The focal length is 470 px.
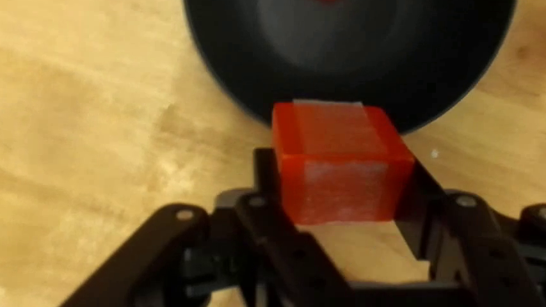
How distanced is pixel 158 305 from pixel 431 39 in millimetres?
250

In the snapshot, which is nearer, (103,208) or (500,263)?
(500,263)

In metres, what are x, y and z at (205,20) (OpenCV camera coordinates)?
(-0.036, -0.072, 0.251)

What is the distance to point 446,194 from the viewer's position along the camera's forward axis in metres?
0.134

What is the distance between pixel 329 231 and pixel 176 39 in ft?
0.535

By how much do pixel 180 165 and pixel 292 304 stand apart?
9.39 inches

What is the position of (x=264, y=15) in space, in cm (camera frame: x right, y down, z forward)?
(-0.5, -8.9, 29.8)

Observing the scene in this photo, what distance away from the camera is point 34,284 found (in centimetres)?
31.8

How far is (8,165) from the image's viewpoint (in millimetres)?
309

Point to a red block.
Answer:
[343, 164]

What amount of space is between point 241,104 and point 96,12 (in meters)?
0.130

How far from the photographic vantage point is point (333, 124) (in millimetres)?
167

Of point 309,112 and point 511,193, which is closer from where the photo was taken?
point 309,112

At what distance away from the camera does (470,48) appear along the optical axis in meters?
0.264

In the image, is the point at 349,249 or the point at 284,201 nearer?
the point at 284,201

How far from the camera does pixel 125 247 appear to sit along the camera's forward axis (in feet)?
0.342

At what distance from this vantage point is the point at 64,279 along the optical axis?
0.319 m

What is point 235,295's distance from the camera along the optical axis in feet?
1.067
